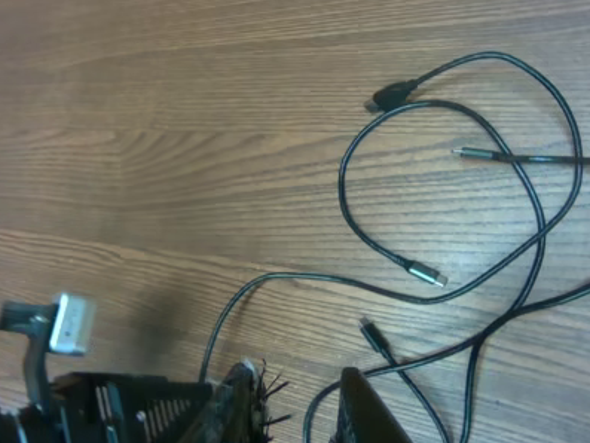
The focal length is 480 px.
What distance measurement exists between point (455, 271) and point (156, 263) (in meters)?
0.285

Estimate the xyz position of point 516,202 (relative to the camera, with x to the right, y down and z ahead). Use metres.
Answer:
(0.163, -0.014, 0.349)

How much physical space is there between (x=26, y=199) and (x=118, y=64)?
0.646 feet

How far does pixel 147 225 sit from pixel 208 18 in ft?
0.722

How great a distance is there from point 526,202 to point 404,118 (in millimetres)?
116

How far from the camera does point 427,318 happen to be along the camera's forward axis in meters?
0.367

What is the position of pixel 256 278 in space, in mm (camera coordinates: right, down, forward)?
(-34, 51, 431)

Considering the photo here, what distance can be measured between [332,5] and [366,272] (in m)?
0.242

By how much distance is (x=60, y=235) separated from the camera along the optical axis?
21.49 inches

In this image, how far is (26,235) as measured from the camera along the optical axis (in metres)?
0.570

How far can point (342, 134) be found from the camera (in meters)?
0.414

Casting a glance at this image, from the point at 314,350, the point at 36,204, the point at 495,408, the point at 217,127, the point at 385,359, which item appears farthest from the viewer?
the point at 36,204

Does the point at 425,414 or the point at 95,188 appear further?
the point at 95,188

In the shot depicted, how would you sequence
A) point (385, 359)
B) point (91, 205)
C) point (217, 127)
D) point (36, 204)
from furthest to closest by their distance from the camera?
point (36, 204) → point (91, 205) → point (217, 127) → point (385, 359)

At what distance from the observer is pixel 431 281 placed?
36.8 cm

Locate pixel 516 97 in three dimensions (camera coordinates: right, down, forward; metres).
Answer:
(0.167, -0.094, 0.356)

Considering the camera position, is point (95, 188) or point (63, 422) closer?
point (63, 422)

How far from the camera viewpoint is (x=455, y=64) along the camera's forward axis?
378 mm

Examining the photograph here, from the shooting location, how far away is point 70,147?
1.824 feet

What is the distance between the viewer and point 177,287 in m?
0.469

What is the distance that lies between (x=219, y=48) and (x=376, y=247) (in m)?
0.258

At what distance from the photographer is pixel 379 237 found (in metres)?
0.390

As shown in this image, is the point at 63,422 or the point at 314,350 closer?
the point at 63,422
